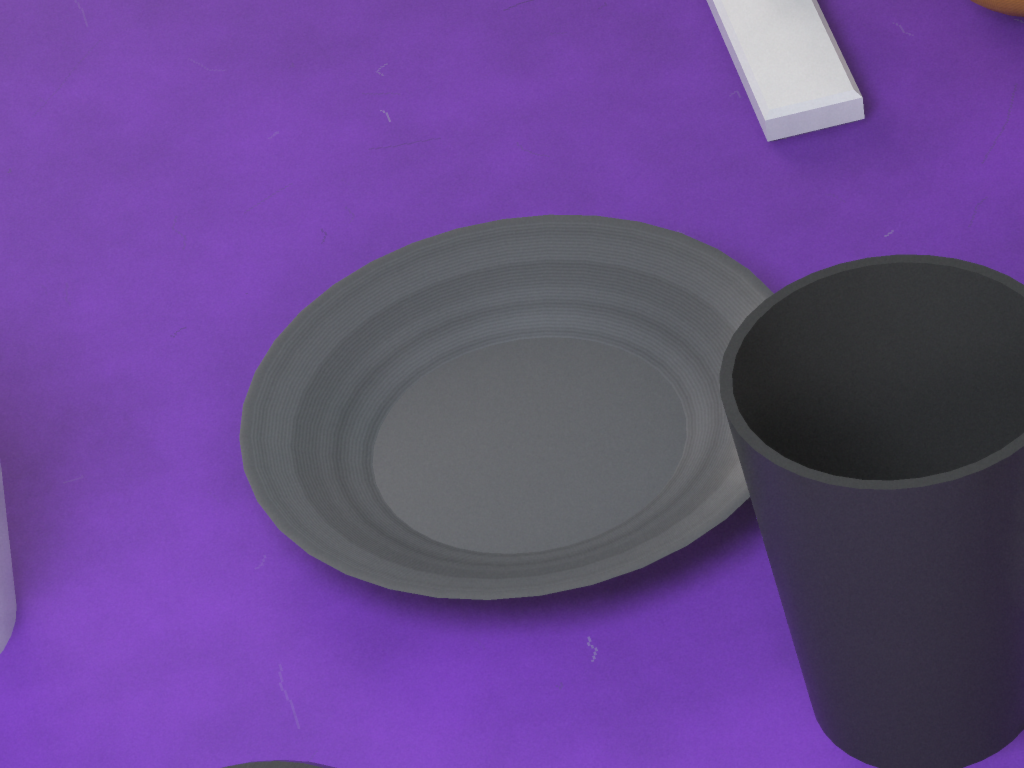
distance from the plate located at (505, 408) to the cup located at (893, 553)? Answer in mm.
203 mm
Looking at this photo, what's the depth of the plate located at (505, 408)? Answer in mm.
1023 mm
Not the pixel distance, the real one: how far is the spot at (822, 587) from the spot at (92, 257)? Answer in mm.
325 mm
